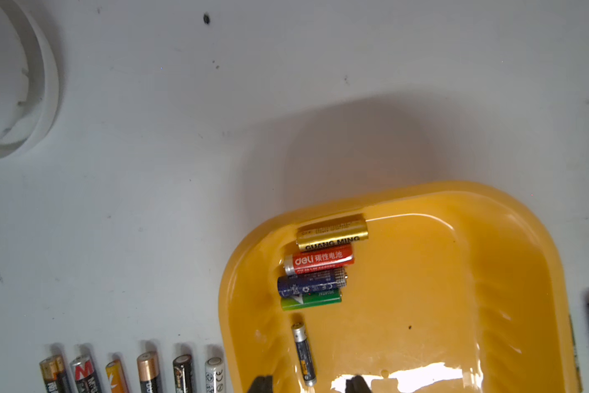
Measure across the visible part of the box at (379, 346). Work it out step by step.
Real span ≈ 16.6 cm
Edges: (227, 363), (570, 326)
Span in pixels = √((570 − 227)² + (363 − 326)²) = 345 px
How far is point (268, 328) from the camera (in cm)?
19.1
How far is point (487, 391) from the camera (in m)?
0.194
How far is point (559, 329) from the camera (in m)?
0.128
